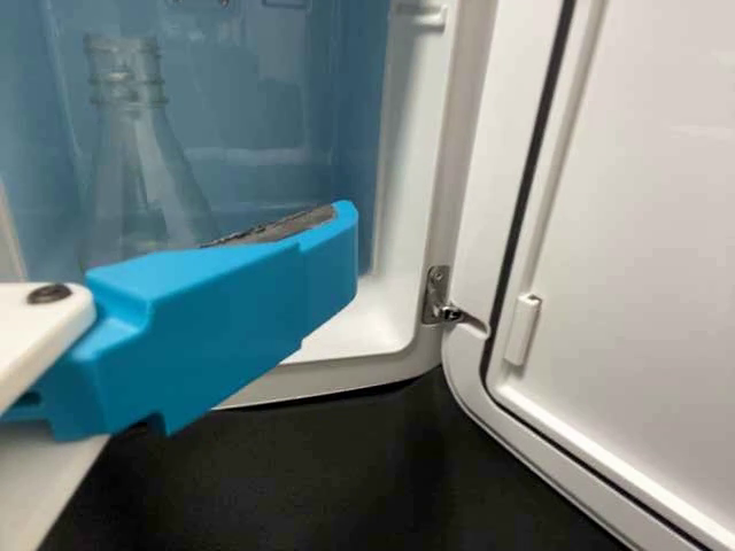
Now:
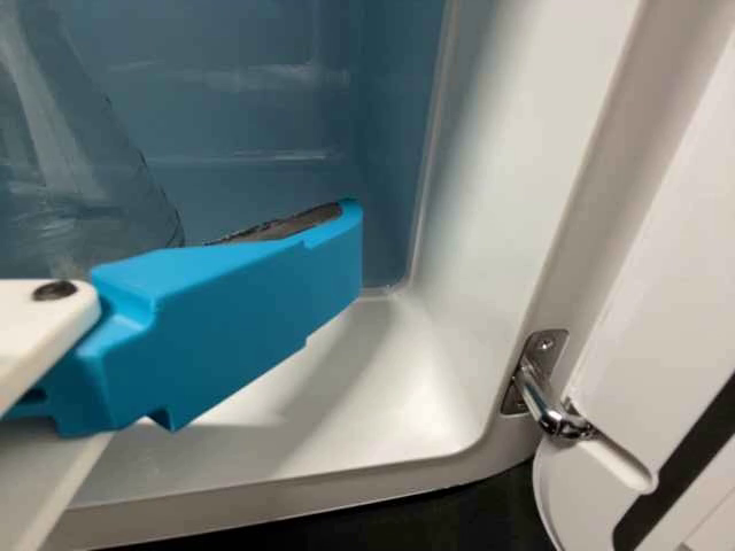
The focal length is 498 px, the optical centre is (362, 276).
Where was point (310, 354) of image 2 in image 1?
hidden
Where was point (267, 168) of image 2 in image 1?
[276, 215]
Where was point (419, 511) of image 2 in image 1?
[380, 395]
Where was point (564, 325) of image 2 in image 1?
[446, 262]
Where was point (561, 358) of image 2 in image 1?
[445, 280]
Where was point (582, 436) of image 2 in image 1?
[458, 320]
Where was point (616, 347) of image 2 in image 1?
[464, 263]
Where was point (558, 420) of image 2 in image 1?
[445, 310]
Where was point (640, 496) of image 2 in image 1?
[485, 342]
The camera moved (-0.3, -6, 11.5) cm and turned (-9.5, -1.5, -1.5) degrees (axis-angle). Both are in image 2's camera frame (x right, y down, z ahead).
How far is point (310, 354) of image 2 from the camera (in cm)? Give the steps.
Match in image 1: hidden, so can't triangulate
Estimated depth: about 18.8 cm
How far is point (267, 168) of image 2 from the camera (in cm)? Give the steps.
Match in image 1: (276, 215)
Lens distortion: small
Without the rotation = (276, 215) rotated by (9.5, 1.5, 1.5) degrees = (289, 127)
Parallax in y = 127 - 168 = -41 px
Pixels from centre = 127 - 276 = -149 px
Depth = (focal length * move down - pixels from centre * move ahead) / parallax = (498 * (-6) - (-149) * 11.5) / (-41) = (-2988 - (-1713.5)) / (-41) = -1274.5 / (-41) = 31.1 cm
